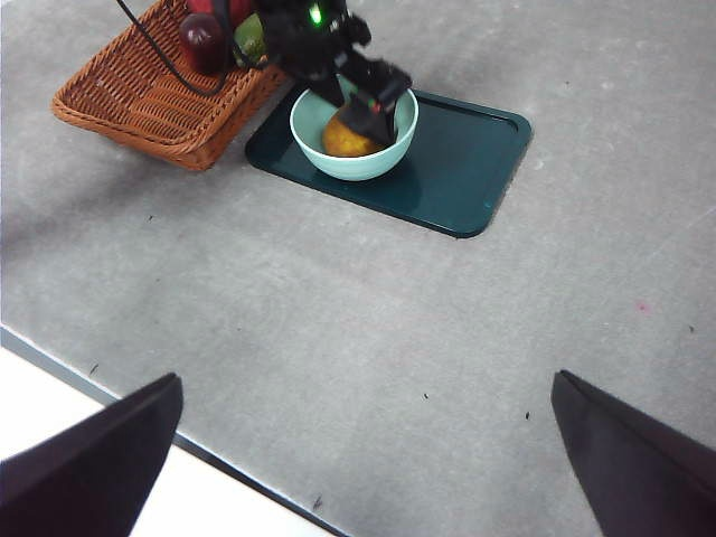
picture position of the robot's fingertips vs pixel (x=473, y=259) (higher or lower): Lower.
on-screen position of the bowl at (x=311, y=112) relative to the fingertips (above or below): Above.
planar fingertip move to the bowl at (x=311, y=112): 5.4 centimeters left, 3.5 centimeters up.
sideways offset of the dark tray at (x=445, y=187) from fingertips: 7.5 centimeters right.
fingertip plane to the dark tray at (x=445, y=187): 37.4 centimeters.
